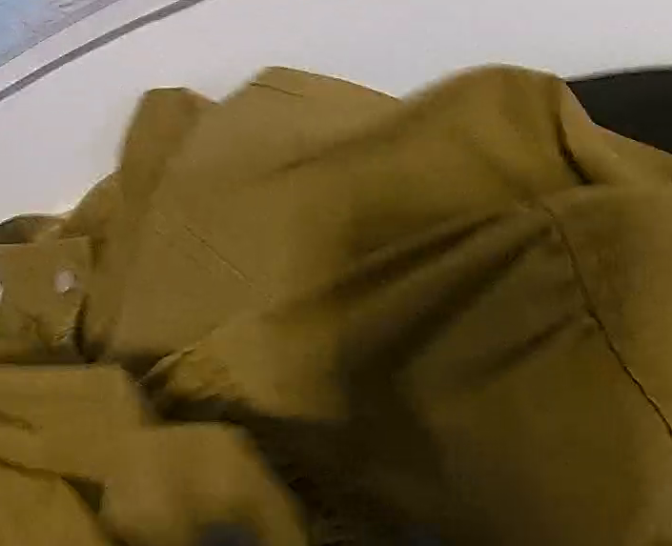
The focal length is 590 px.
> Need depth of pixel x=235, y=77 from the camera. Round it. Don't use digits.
Twenty-eight centimetres.
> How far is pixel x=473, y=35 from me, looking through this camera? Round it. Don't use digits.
Twenty-four centimetres.
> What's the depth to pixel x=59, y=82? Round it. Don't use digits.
Twenty-eight centimetres.
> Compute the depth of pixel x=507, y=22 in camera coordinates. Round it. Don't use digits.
Twenty-three centimetres.
